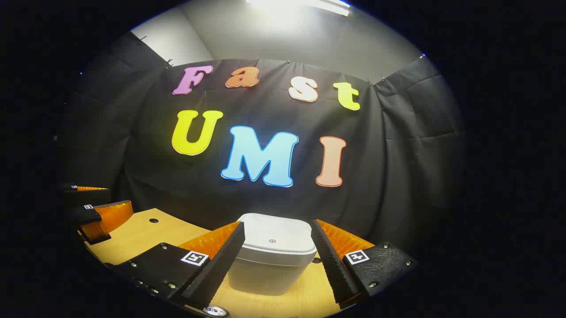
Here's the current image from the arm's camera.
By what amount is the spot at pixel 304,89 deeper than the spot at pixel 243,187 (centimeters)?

9.9 centimetres behind.

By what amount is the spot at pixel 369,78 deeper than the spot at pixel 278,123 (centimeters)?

12.2 centimetres behind.

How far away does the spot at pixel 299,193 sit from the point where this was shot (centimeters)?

Estimated at 65.4 centimetres.

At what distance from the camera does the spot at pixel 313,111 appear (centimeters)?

71.3 centimetres, roughly.

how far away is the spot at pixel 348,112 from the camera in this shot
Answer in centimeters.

About 73.7 centimetres.

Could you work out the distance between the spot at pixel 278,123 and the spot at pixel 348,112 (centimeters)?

Just about 44.3 centimetres.

